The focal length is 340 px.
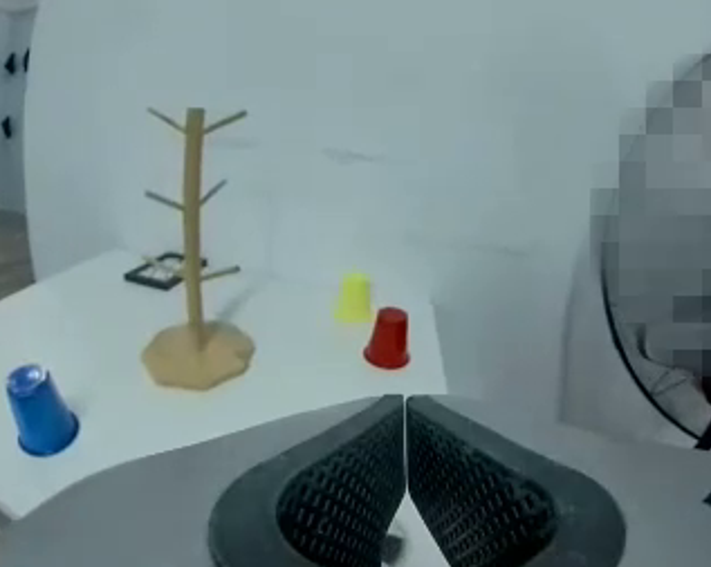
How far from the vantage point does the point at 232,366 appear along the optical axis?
0.47 meters

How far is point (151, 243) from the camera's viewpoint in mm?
791

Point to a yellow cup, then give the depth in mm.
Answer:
(355, 299), 624 mm

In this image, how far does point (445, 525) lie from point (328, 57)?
2.334ft

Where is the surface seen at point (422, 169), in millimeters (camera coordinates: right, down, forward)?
(131, -225, 634)

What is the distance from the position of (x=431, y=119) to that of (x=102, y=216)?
85.2cm

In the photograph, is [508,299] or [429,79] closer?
[429,79]

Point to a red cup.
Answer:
[389,332]

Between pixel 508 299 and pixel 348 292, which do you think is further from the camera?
pixel 508 299

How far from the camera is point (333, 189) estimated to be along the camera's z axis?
2.220 ft

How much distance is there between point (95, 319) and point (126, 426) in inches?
10.43

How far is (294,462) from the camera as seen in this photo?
7.7cm

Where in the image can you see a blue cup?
(37, 411)

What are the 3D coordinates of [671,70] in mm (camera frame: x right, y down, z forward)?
(675, -439, 454)

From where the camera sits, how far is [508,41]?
0.51 m

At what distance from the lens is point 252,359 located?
0.50 metres

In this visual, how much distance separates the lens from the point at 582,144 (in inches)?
22.05

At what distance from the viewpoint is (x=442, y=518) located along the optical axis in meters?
0.09

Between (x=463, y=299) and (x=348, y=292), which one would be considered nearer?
(x=348, y=292)

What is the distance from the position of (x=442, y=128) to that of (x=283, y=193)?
1.162 ft
